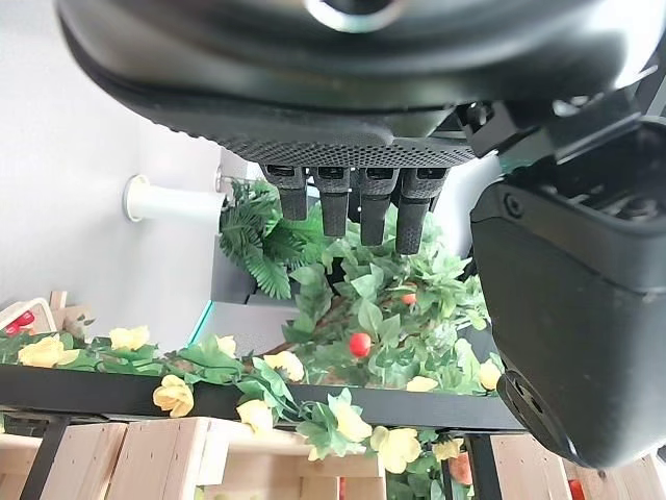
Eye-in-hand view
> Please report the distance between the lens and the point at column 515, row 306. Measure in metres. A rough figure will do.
0.08 metres
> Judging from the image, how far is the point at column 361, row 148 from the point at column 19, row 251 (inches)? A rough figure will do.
52 inches
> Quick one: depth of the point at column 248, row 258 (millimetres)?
1479 millimetres
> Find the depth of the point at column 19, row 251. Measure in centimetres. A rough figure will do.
94 centimetres
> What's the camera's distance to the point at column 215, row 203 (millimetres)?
1569 millimetres
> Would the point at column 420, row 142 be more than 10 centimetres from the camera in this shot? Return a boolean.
false
